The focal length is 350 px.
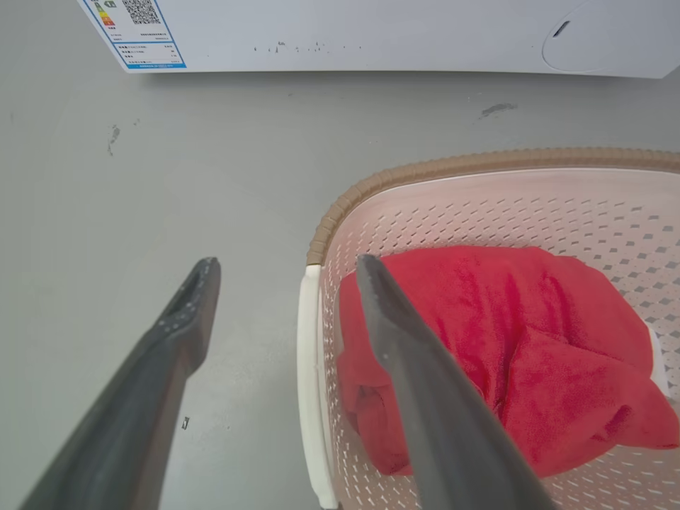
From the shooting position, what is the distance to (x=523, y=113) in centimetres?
43.6

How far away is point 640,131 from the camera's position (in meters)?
0.432

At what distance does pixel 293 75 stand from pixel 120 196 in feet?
0.883

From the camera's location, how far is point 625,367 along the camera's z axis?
26.6 centimetres

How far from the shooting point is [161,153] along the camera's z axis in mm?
410

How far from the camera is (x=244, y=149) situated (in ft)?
1.359

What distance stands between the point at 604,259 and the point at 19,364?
1.954ft

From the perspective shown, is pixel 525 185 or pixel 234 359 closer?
pixel 525 185

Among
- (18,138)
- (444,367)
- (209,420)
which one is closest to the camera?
(444,367)

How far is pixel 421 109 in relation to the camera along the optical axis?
0.434 meters

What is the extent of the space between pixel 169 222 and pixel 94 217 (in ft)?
0.319

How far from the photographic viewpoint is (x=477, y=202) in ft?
0.906

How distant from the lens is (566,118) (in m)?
0.434

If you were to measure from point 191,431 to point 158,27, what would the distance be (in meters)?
0.411

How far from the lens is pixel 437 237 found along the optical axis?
32.9 cm

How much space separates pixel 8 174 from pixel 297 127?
389mm

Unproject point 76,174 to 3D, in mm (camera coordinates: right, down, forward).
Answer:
(-335, -103, 398)

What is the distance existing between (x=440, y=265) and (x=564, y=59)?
0.867 feet

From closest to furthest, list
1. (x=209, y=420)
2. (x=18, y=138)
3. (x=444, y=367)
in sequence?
(x=444, y=367) < (x=209, y=420) < (x=18, y=138)

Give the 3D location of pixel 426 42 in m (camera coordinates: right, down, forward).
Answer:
(0.089, -0.219, 0.357)

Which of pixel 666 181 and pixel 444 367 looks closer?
pixel 444 367

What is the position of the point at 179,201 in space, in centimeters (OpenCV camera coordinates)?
(-19.1, -6.4, 39.3)

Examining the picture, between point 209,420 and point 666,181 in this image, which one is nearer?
point 666,181
